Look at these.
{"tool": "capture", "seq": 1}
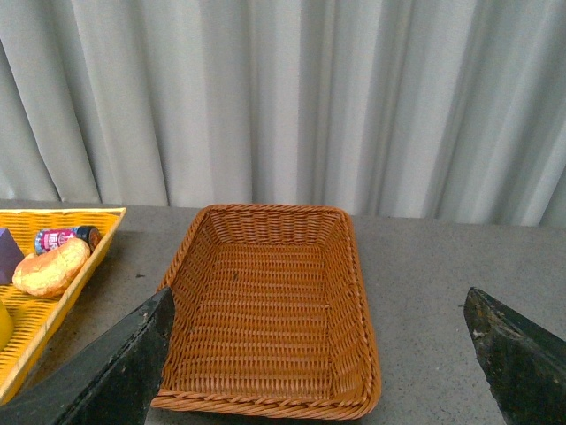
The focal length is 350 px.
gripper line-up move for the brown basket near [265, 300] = 0.03 meters left, 0.27 meters down
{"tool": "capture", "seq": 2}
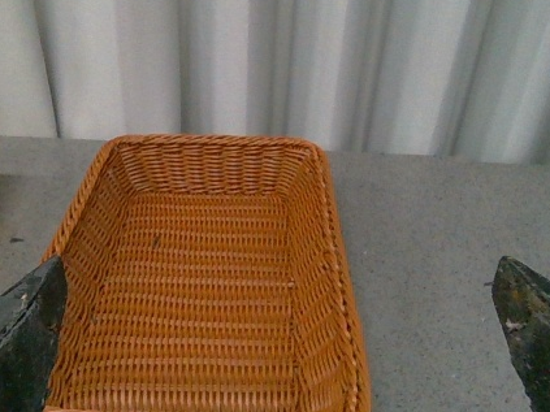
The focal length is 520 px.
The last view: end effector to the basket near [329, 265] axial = 0.24 meters
